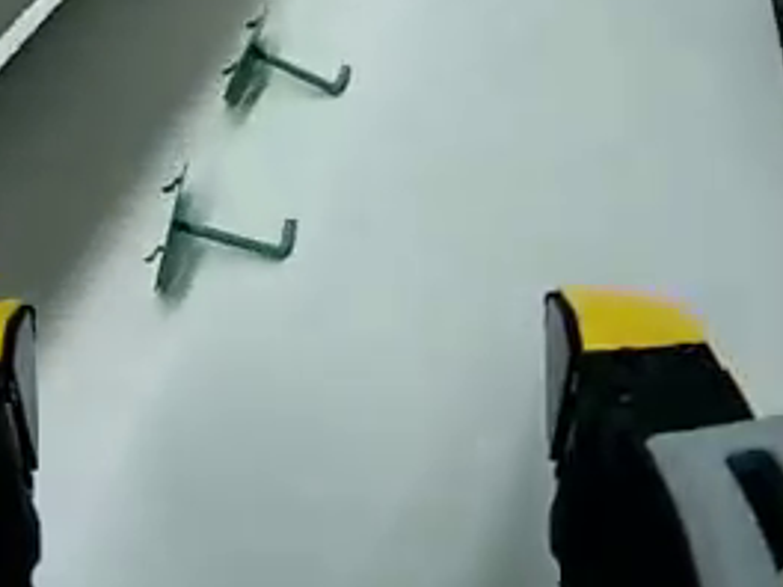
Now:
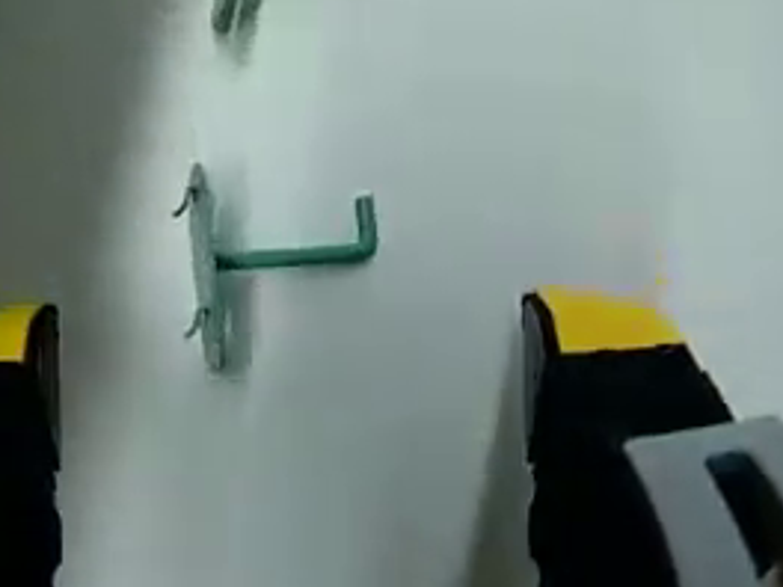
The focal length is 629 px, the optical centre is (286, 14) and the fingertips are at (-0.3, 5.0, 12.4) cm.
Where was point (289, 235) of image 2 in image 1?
[235, 227]
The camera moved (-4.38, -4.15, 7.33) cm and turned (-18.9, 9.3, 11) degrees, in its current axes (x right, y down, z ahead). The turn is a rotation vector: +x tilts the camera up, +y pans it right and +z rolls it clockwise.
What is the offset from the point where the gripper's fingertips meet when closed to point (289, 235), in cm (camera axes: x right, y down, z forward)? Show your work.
Match in image 1: (235, 227)
Lens distortion: small
Corrected for the turn = (235, 227) rotated by (18.9, -9.3, -11) degrees = (157, 30)
Shift in y = 30 - 235 = -205 px
Pixels from centre = 30 - 14 = 16 px
Depth = (focal length * move down - pixels from centre * move ahead) / shift = (629 * (-4.15) - 16 * 7.33) / (-205) = (-2610.35 - 117.28) / (-205) = -2727.63 / (-205) = 13.3 cm
Right of the camera ≈ 0.1 cm
Down from the camera ≈ 4.9 cm
Offset = (right, down, depth) - fingertips = (0.1, 4.9, 13.3) - (-0.3, 5.0, 12.4) = (0.4, -0.1, 0.9) cm
Between the fingers? maybe
